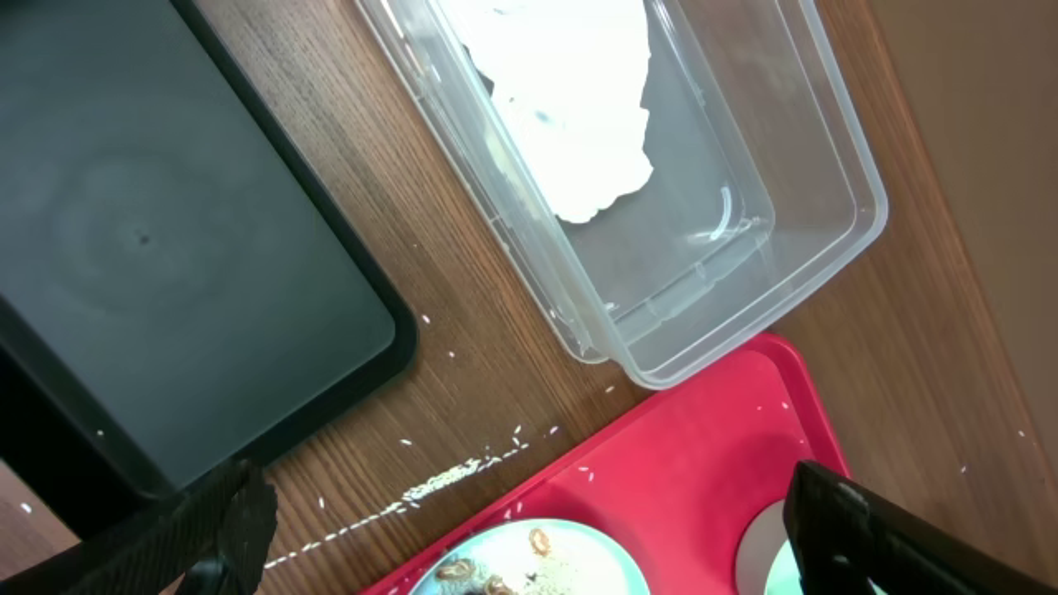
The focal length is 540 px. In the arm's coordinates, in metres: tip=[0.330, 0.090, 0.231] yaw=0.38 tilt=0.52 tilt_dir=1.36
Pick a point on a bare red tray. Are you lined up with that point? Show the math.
Bare red tray: at (670, 480)
Spot straight below the gripper: (407, 341)
Gap right in the image ≈ 0.187 m
Gap up in the image ≈ -0.107 m
Image right, in the arm's axes = (cos(yaw), sin(yaw)) = (cos(0.38), sin(0.38)) = (0.929, 0.371)
Image up, in the arm's axes = (-sin(yaw), cos(yaw)) = (-0.371, 0.929)
Move = gap right × image right + gap up × image up = 0.187 × (0.929, 0.371) + (-0.107) × (-0.371, 0.929) = (0.213, -0.030) m
New position = tip + move = (0.330, 0.090) + (0.213, -0.030) = (0.543, 0.060) m
Distance to move = √(0.213² + (-0.030)²) = 0.215 m
Lined up (within 0.02 m)? 0.215 ≥ 0.02, so no
